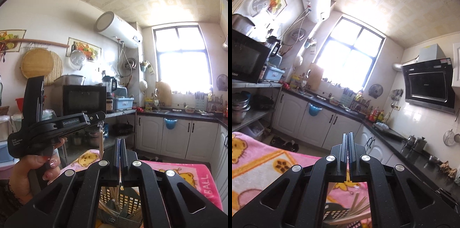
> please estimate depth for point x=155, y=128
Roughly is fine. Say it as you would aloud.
five feet
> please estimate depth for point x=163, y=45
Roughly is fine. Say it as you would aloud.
six feet
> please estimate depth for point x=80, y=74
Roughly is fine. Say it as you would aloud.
four feet
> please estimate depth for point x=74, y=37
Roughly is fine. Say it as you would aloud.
four feet
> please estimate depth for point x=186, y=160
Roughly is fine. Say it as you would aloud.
four feet
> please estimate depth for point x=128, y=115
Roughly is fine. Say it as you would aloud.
six feet
